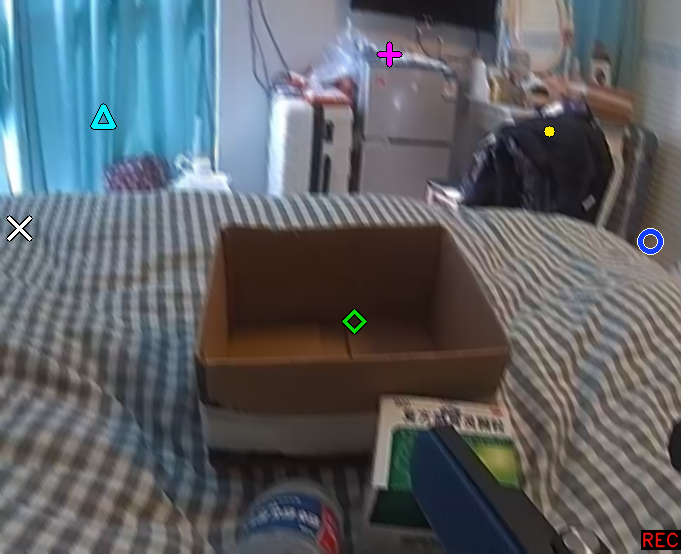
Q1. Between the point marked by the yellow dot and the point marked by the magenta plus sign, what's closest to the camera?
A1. The point marked by the yellow dot

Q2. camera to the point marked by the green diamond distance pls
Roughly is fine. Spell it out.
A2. Two feet

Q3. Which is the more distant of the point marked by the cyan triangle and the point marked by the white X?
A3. The point marked by the cyan triangle

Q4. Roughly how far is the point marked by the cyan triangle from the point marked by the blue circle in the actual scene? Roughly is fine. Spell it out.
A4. Nine feet

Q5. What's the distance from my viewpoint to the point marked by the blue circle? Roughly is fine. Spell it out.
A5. Eight feet

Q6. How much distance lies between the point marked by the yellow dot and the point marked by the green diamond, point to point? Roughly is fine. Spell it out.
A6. Four feet

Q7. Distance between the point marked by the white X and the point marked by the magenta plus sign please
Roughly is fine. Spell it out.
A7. Six feet

